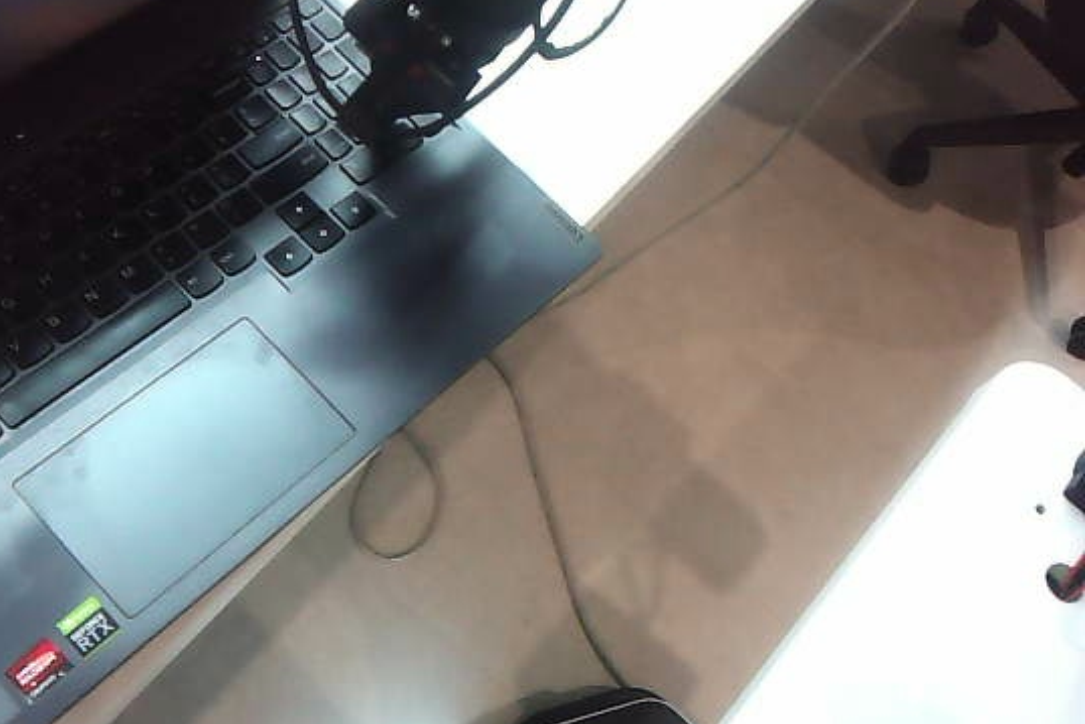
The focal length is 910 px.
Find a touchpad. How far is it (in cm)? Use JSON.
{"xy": [146, 495], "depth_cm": 38.3}
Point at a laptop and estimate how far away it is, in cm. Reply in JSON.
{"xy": [119, 303], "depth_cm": 41.2}
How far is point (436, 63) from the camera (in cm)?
37.6
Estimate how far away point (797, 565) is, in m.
1.270
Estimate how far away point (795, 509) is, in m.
1.302
